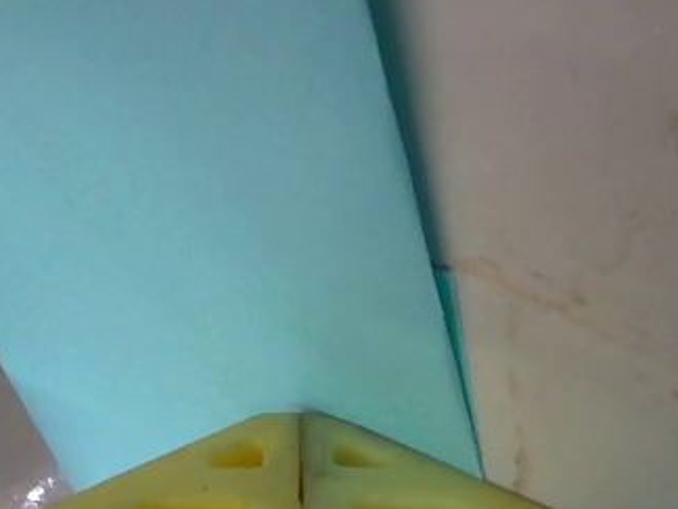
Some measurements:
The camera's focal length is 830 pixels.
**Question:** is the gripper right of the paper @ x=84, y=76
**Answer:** yes

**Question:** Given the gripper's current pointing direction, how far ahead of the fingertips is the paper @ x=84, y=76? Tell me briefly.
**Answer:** 15 mm or so.

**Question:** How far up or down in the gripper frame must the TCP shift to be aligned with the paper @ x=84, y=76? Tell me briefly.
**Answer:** 40 mm up in the wrist view.

